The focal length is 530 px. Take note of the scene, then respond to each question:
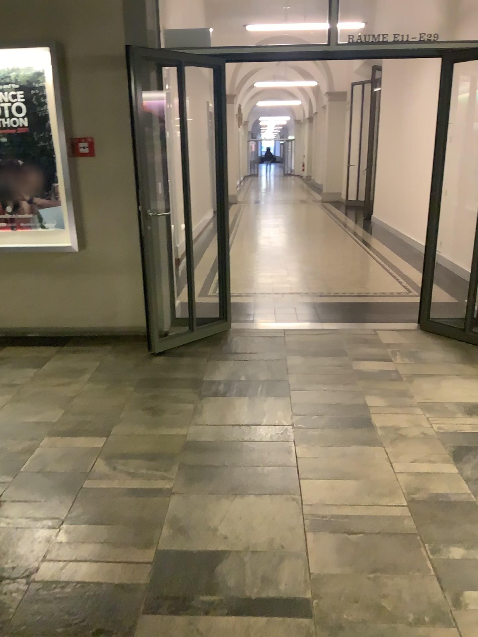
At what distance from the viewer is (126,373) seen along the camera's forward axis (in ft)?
12.1

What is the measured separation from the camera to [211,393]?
3.36m

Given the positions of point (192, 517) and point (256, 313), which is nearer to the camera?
point (192, 517)

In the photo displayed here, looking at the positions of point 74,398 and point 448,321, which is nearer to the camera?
point 74,398

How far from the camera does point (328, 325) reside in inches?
178

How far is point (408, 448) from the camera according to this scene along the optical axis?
2699 mm

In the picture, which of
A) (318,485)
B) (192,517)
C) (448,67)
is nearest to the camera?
(192,517)

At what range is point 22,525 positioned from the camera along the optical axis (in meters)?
2.19

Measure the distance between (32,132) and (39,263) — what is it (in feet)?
3.35

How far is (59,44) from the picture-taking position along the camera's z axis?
12.6ft

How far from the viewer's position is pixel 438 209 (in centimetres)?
416

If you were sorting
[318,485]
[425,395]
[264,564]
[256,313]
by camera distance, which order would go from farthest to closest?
1. [256,313]
2. [425,395]
3. [318,485]
4. [264,564]

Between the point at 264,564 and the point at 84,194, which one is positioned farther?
the point at 84,194

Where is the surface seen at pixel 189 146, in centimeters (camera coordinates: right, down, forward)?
(-41, -137, 441)

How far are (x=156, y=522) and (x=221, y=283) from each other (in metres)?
2.51

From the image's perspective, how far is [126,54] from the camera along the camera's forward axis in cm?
385

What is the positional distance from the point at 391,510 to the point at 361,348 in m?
1.90

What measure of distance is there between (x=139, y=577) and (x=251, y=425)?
3.87ft

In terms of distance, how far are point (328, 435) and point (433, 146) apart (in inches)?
96.9

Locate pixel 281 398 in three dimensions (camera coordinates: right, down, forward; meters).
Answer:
(0.27, 0.54, 3.27)

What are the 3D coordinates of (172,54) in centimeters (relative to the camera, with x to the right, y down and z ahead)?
(-50, -193, 399)

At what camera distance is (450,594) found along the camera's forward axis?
6.00 ft

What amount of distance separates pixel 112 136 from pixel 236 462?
2661mm
